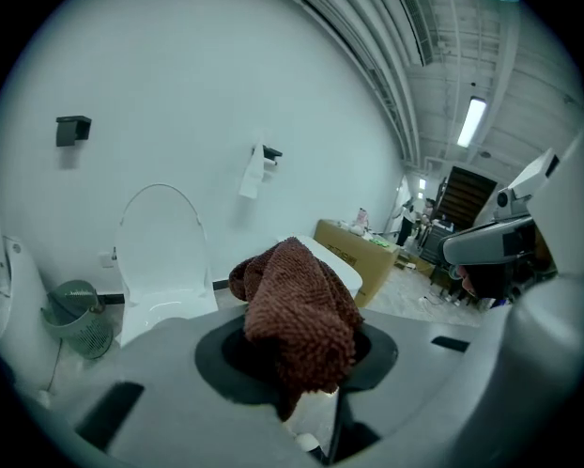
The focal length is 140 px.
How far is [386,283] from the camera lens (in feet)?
6.27

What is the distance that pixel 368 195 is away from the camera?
2.24 metres

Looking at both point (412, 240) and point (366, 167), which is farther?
point (412, 240)

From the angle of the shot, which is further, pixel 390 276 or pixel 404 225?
pixel 404 225

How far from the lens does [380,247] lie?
1106mm

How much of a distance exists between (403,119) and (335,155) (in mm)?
1652

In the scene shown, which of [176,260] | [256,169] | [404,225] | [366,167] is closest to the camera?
[176,260]

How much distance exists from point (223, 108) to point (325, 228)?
1.36 metres

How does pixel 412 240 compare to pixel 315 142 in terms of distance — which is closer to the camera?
pixel 315 142

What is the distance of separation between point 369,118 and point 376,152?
23.94 inches

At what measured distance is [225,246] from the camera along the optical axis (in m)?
0.98

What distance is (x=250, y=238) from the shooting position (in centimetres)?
109.2

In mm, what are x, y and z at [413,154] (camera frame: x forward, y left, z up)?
(2460, -2907, 1902)

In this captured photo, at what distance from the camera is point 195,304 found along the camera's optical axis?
45.0 cm

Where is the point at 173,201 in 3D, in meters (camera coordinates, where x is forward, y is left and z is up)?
(0.431, 0.445, 0.120)

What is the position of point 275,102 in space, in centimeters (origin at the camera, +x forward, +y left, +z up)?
(75.3, 11.6, 89.8)

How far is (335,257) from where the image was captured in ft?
3.64

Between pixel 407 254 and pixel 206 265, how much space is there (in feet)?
13.50

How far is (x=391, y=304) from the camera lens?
4.725ft

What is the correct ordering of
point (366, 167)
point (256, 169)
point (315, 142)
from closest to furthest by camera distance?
point (256, 169) < point (315, 142) < point (366, 167)

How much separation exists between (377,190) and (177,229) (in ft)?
9.99

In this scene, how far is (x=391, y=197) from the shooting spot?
10.825 ft

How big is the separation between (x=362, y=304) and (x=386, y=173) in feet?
8.76
